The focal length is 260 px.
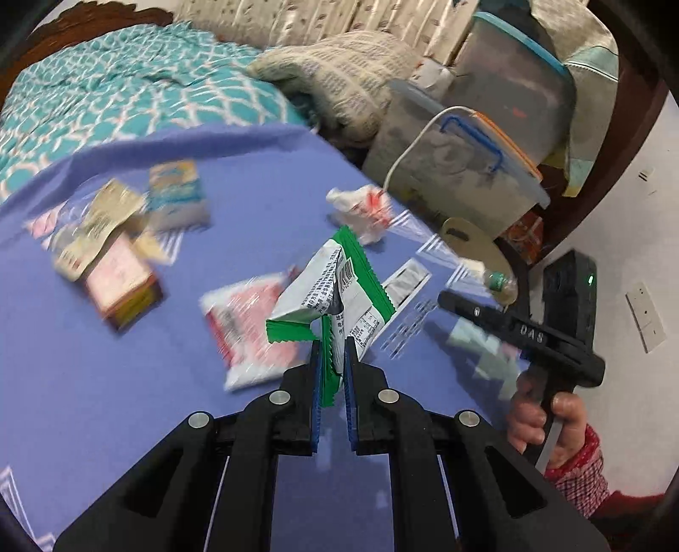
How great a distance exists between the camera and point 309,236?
303 millimetres

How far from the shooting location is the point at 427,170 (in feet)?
1.825

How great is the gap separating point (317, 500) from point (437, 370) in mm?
176

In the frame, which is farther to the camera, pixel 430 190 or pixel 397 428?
pixel 430 190

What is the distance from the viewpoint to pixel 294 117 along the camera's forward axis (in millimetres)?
580

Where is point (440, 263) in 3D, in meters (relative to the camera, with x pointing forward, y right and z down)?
(0.364, 0.161, -0.032)

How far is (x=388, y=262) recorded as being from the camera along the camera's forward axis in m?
0.323

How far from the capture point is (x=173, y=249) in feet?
0.747

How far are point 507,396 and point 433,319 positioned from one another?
0.507 ft

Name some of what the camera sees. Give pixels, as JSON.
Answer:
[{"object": "purple desk", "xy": [106, 404]}]

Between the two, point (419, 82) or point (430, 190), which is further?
point (430, 190)

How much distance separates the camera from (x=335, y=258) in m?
0.130

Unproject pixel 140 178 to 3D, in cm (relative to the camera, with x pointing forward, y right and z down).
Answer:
(27.4, -27.5, -15.2)

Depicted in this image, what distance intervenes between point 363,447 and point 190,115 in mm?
579

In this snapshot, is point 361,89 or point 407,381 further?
point 361,89

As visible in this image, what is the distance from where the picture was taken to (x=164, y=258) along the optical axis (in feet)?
0.714

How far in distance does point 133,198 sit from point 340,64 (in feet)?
1.964

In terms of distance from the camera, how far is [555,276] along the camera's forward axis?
0.645 feet
